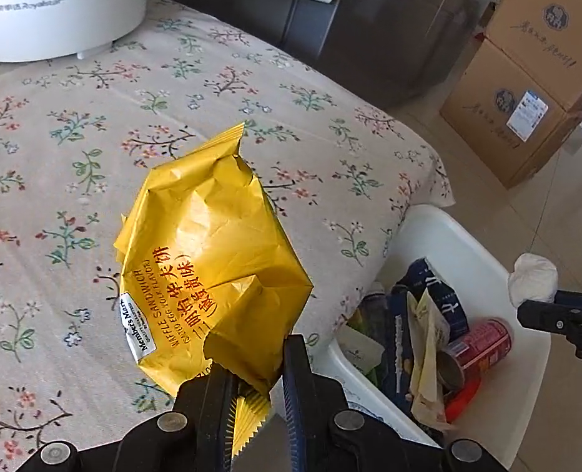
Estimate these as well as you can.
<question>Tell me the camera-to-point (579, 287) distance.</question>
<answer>Roughly 34.7 inches</answer>
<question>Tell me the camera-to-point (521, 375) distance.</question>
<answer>Roughly 13.1 inches</answer>
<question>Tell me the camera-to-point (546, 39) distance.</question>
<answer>Roughly 28.9 inches</answer>
